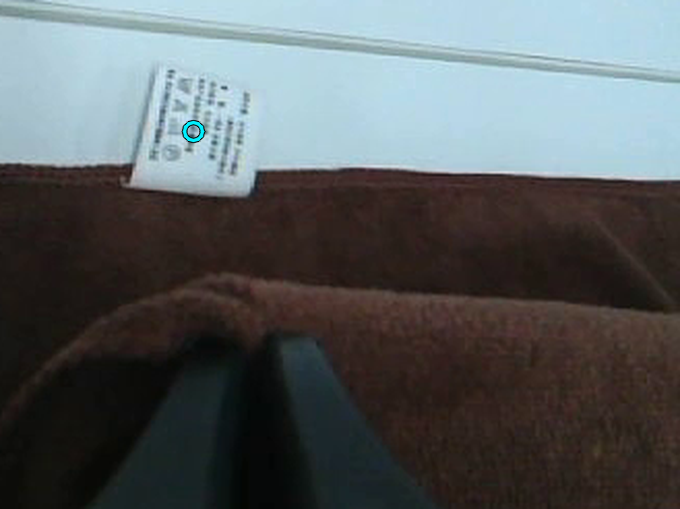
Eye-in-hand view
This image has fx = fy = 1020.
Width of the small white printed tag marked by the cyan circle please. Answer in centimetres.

Approximately 2.8 cm

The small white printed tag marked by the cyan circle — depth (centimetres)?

Approximately 23.2 cm

